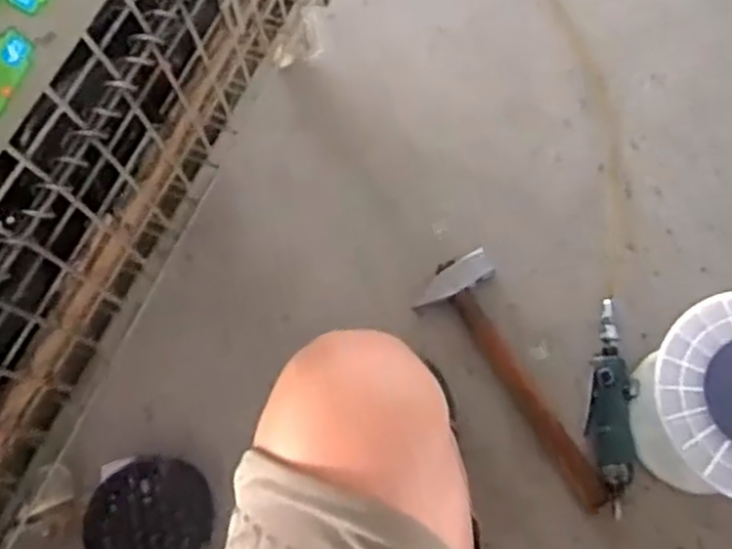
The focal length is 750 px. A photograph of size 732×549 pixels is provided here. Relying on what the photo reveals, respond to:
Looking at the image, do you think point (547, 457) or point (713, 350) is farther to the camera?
point (547, 457)

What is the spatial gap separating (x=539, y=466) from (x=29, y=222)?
589 mm

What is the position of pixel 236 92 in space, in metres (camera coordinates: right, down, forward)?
(-0.157, -0.224, 0.918)

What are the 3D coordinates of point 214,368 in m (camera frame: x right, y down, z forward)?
(-0.185, 0.114, 0.970)

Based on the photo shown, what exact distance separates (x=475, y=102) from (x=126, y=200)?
512 mm

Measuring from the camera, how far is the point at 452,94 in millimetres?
1037

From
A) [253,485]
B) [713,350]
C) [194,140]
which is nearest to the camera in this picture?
[253,485]

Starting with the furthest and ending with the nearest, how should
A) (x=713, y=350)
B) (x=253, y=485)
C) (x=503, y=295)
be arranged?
(x=503, y=295) → (x=713, y=350) → (x=253, y=485)

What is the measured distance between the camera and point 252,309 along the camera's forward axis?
985 millimetres

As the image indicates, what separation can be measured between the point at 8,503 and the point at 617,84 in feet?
2.930

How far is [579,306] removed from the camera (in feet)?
2.997

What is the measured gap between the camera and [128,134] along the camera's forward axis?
27.92 inches

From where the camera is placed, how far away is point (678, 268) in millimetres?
897

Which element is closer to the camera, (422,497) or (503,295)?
(422,497)

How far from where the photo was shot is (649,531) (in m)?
0.832

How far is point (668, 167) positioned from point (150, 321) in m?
0.719

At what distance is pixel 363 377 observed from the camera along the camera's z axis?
446 millimetres

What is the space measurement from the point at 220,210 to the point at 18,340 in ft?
1.252

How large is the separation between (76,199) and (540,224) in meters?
0.560

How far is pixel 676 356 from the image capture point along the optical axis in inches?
27.09

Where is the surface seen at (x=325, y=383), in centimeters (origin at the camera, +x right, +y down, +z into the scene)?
(-2.2, 6.2, 44.6)

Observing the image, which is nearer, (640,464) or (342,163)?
(640,464)

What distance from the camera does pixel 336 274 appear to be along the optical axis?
3.239 ft
